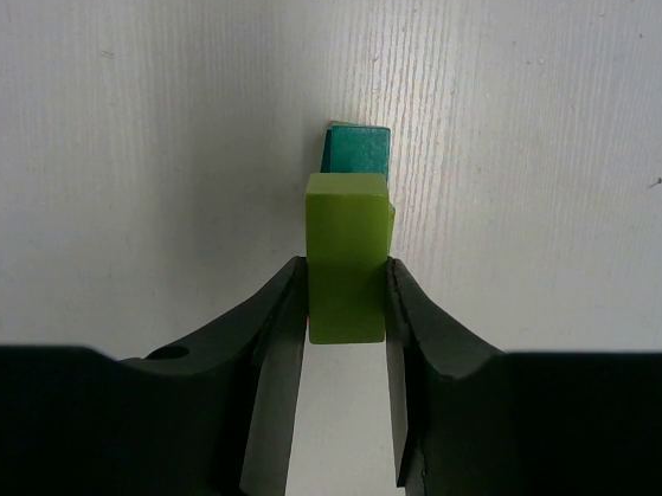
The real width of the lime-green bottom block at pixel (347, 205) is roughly 0.9 inches.
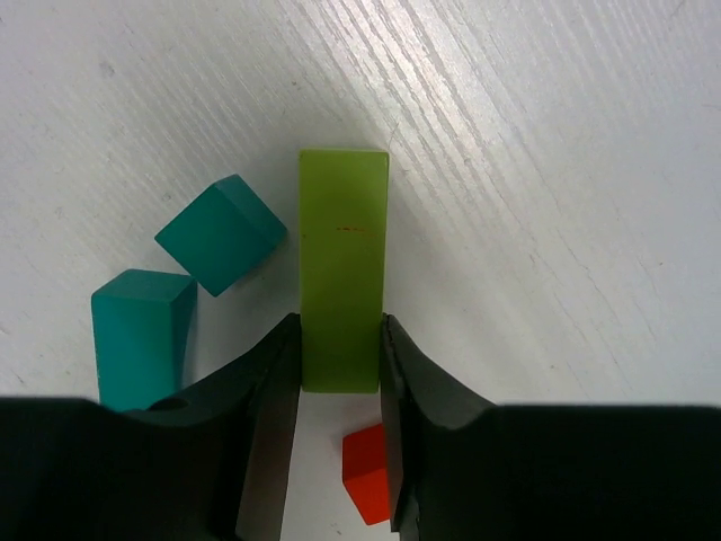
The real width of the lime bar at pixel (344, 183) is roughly 1.0 inches.
